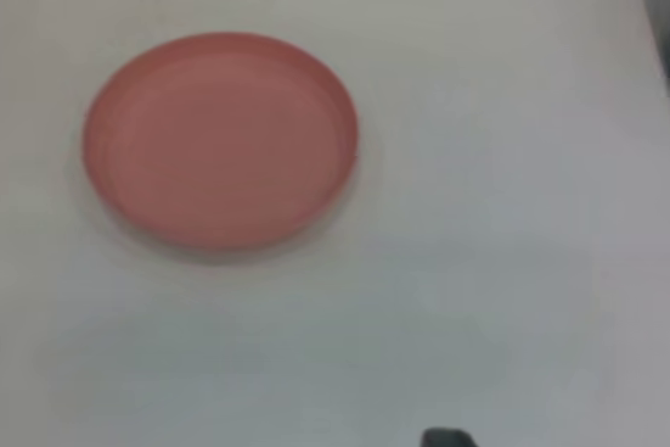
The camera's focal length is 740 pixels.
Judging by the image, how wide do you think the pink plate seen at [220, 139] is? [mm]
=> 201 mm
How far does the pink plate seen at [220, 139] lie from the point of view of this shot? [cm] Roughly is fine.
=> 56 cm
